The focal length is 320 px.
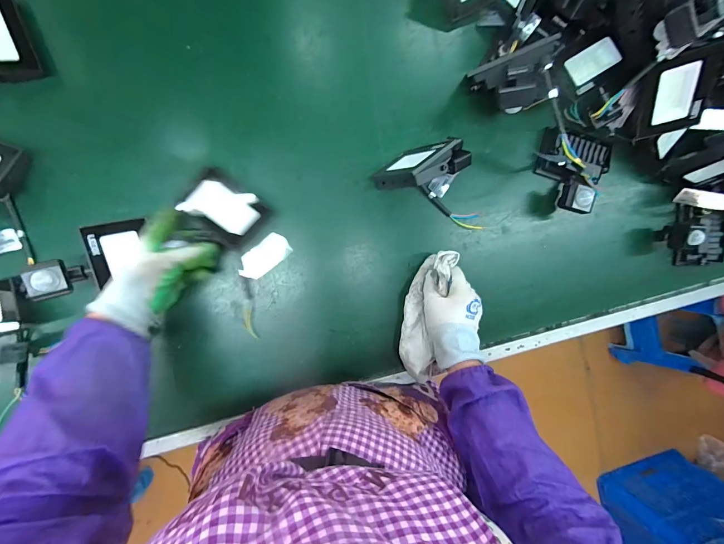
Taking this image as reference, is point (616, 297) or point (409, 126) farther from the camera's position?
point (616, 297)

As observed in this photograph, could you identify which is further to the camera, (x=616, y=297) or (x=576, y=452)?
(x=576, y=452)

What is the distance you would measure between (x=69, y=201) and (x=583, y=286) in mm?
792

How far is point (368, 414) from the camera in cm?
37.0

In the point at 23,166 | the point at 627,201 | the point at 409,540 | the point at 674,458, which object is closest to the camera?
the point at 409,540

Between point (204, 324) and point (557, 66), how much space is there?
633 millimetres

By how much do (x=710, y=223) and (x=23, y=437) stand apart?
935mm

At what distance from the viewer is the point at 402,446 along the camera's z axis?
332mm

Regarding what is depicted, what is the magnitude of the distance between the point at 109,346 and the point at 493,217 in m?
0.520

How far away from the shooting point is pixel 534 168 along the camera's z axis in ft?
1.687

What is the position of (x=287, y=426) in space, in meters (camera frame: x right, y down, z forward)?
(-0.079, 0.162, 0.339)

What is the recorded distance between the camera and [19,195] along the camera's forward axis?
0.415 m

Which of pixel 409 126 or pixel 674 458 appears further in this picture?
pixel 674 458

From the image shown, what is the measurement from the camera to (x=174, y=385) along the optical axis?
0.467 meters

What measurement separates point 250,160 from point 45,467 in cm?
38.5

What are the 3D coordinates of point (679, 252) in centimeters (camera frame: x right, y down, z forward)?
(54.2, -3.3, 55.0)

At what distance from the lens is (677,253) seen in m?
0.552

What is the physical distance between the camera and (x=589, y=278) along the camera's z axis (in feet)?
1.818

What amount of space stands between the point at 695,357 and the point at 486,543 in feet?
4.571

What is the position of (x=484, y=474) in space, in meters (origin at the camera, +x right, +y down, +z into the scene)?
(0.137, 0.225, 0.358)

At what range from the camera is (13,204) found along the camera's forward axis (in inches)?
16.29

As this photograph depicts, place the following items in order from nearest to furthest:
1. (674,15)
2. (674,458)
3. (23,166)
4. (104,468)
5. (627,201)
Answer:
1. (104,468)
2. (674,15)
3. (23,166)
4. (627,201)
5. (674,458)

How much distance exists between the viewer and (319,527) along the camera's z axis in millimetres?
181
